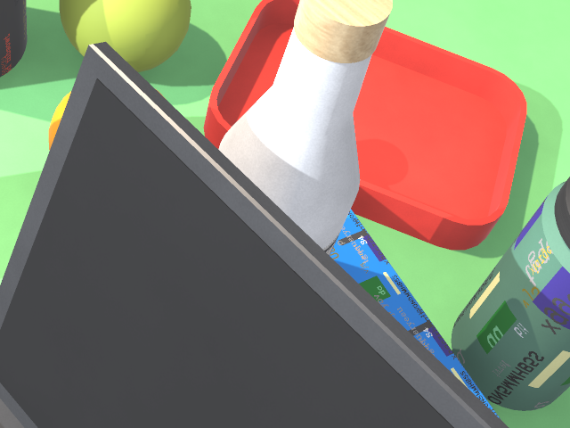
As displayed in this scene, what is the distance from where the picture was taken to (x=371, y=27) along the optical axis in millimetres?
296

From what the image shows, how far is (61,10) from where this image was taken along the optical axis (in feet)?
1.77

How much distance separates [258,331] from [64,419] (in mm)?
131

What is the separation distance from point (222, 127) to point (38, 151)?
4.16 inches

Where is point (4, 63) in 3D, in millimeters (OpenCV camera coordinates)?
(-164, -88, 537)

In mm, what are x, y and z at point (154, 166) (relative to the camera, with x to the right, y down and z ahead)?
(-46, -17, 320)

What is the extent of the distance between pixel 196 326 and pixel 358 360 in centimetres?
6.9

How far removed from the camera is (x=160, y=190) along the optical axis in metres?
0.32

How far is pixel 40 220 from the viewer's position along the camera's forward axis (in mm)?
368

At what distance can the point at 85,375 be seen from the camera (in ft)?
1.24

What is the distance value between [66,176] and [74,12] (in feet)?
0.67

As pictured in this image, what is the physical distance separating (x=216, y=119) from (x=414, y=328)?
17.0 cm

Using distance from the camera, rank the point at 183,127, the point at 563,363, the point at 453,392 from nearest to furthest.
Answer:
the point at 453,392 < the point at 183,127 < the point at 563,363

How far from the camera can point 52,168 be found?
35.4 cm

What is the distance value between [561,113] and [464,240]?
0.509ft

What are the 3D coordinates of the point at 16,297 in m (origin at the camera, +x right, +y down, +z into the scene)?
(-0.115, 0.036, 0.393)

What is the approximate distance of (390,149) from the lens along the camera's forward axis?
1.896 feet

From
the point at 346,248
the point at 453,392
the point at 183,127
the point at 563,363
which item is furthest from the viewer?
the point at 346,248

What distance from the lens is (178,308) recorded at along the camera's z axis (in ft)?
1.09

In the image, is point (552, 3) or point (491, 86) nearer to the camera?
point (491, 86)

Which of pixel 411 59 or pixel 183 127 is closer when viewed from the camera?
pixel 183 127

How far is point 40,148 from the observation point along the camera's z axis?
0.53 meters
